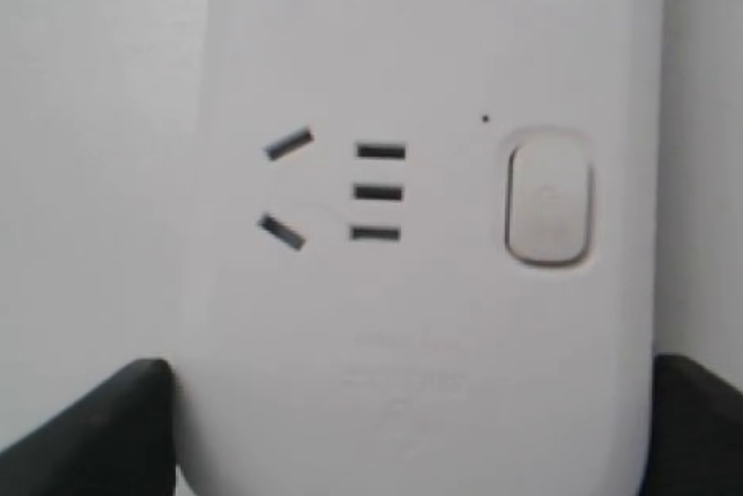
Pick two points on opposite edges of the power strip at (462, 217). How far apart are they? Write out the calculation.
Real size ≈ 6.7 cm
Endpoints: (196, 209), (653, 223)
Apparent size = √((653 − 196)² + (223 − 209)²) = 457 px
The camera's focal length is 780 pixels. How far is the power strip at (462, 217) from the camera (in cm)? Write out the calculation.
Depth = focal length × real size ÷ apparent size = 780 × 6.7 ÷ 457 = 11.4 cm
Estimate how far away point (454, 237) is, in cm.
11.4
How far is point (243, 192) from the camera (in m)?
0.119
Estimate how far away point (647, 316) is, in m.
0.110
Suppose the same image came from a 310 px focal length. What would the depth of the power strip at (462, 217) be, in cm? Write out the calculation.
Depth = focal length × real size ÷ apparent size = 310 × 6.7 ÷ 457 = 4.5 cm
